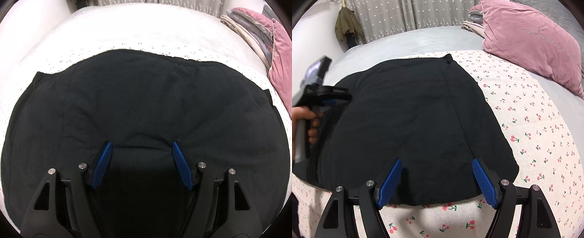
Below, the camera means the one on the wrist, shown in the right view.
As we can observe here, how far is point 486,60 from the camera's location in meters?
0.361

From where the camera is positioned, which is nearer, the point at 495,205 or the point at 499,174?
the point at 495,205

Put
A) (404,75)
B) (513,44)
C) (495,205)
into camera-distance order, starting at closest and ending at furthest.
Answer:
1. (495,205)
2. (404,75)
3. (513,44)

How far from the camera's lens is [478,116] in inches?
6.25

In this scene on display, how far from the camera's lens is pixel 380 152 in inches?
5.50

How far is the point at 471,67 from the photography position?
324mm

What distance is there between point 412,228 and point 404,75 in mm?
285

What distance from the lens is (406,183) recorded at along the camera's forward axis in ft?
0.376

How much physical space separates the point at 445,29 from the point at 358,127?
106.6 cm

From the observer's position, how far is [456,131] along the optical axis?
0.494 ft

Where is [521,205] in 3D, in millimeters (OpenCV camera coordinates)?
(121, 119, 102)

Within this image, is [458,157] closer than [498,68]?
Yes

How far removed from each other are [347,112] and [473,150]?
0.241 metres

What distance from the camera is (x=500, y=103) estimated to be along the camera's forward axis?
22.9cm

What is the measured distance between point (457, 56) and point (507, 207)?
44.5 cm

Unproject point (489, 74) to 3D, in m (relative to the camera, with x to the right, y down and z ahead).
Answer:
(0.146, -0.131, 0.299)

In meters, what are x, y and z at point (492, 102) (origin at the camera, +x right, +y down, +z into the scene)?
(0.115, -0.036, 0.231)

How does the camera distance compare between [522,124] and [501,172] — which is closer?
[501,172]

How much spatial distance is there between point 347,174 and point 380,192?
0.377ft

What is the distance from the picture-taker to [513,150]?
0.160 m

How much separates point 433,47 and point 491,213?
1.966 ft

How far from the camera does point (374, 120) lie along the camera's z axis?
17.3cm

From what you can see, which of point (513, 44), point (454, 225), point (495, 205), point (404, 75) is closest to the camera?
point (495, 205)
